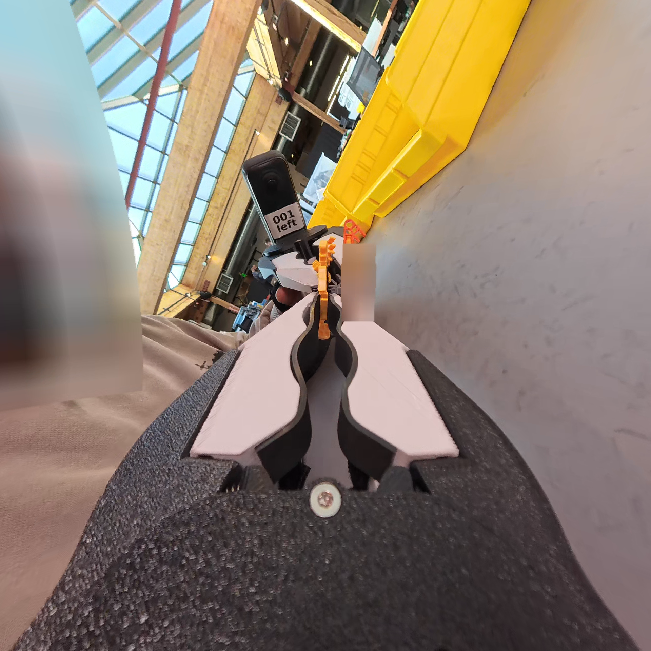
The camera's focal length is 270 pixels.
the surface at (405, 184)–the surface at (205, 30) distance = 562.8 cm
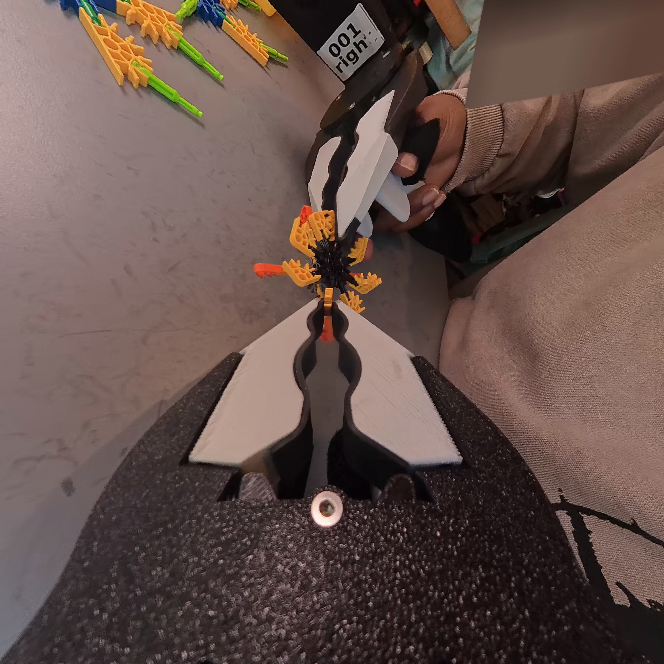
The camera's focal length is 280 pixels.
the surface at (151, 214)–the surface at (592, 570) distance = 31.0 cm
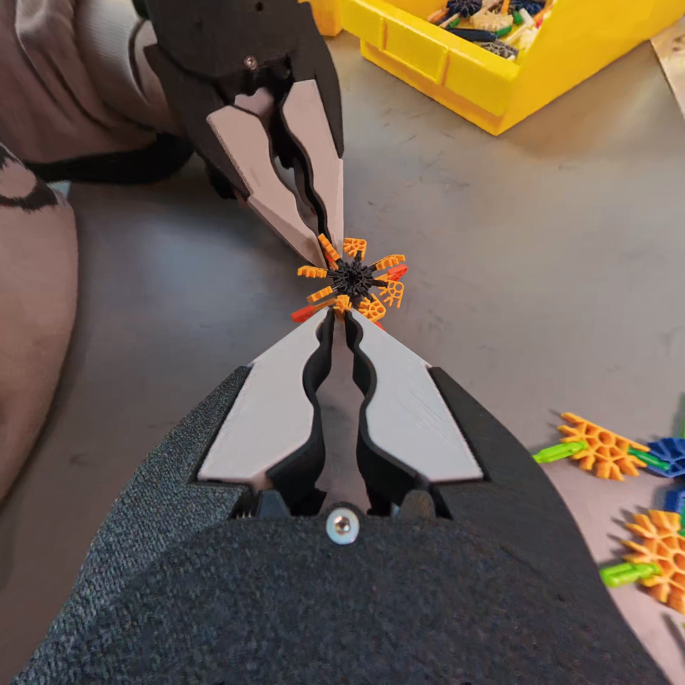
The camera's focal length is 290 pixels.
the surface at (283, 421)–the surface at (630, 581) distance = 17.2 cm
